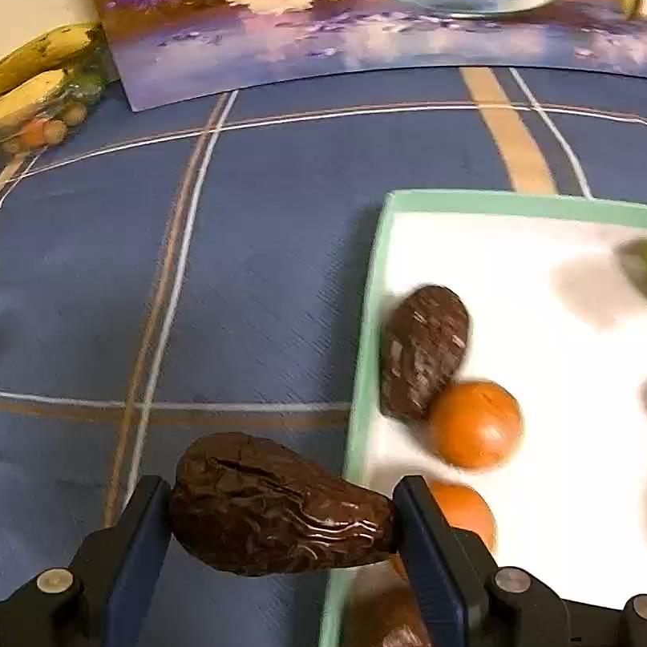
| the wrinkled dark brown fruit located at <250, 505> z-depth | 10.1cm |
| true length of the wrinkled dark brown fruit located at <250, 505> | 5.0cm |
